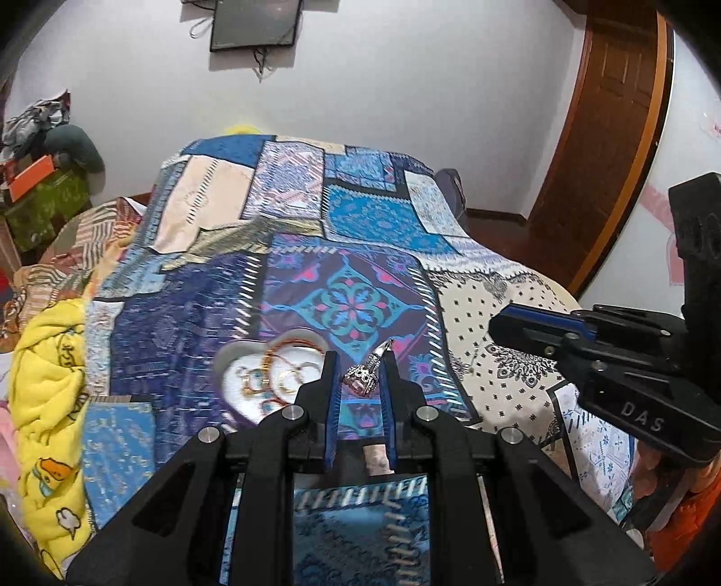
the heart-shaped purple tin at x=223, y=360 to point x=578, y=145 straight line	88 inches
dist the ornate silver earring at x=360, y=376 to point x=546, y=321	4 inches
farthest of point x=423, y=116 and point x=128, y=219	point x=423, y=116
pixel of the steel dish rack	not visible
point x=291, y=91 depth from viewpoint	41 inches
